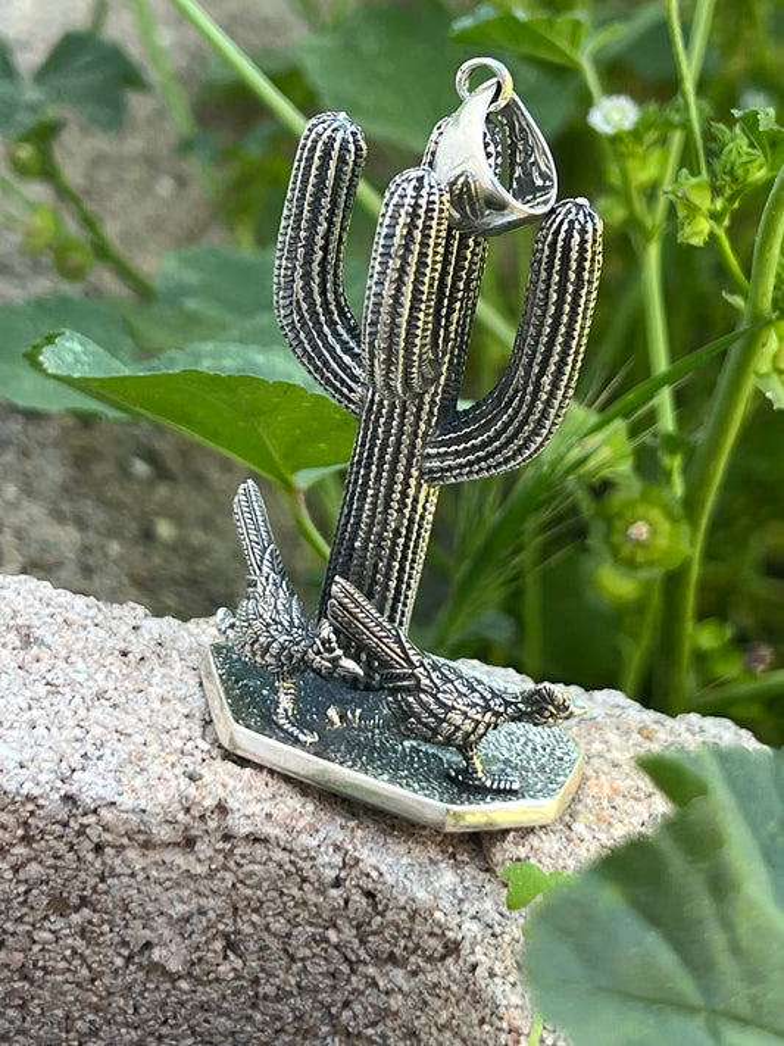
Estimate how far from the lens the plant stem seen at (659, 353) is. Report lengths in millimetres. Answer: about 169 millimetres
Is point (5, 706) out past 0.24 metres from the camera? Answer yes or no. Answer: no
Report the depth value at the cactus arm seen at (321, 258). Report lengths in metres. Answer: about 0.13 metres
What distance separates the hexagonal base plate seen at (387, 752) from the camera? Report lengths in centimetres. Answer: about 13 centimetres
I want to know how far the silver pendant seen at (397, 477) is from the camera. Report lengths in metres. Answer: about 0.13 metres
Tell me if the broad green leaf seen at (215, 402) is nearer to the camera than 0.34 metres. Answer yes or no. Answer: yes
